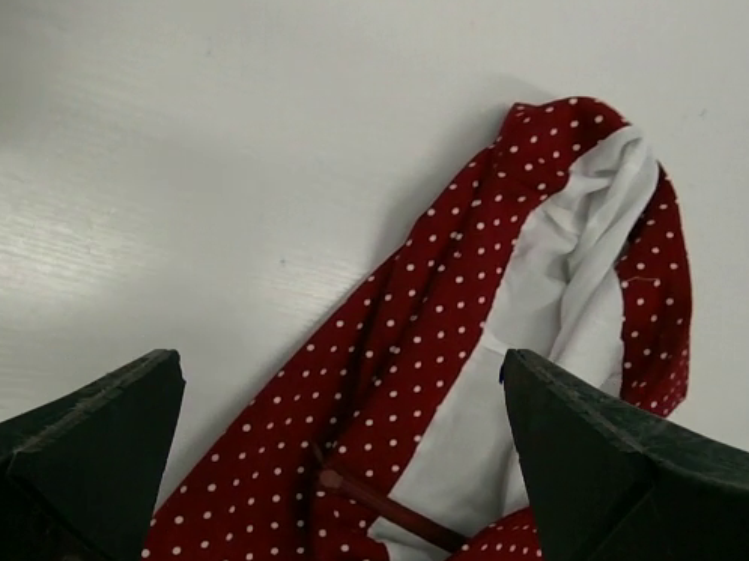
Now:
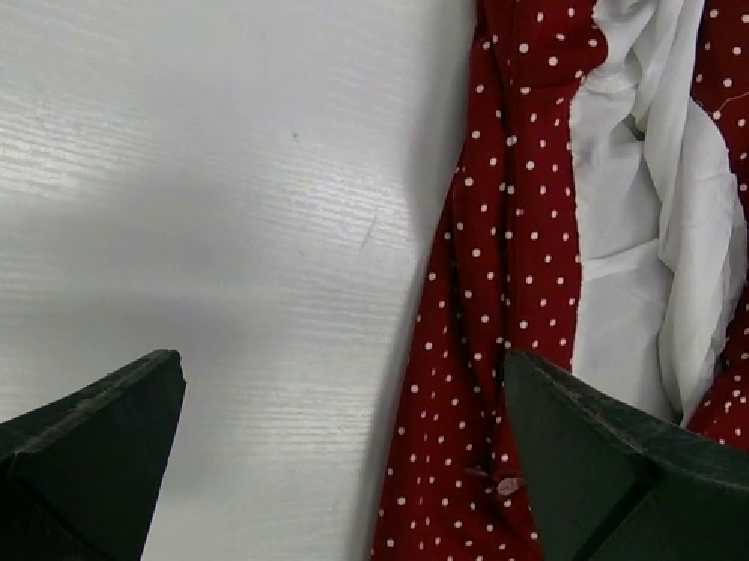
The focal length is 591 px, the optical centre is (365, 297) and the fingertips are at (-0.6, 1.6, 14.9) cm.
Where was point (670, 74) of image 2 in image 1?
[604, 240]
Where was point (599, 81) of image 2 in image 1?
[554, 208]
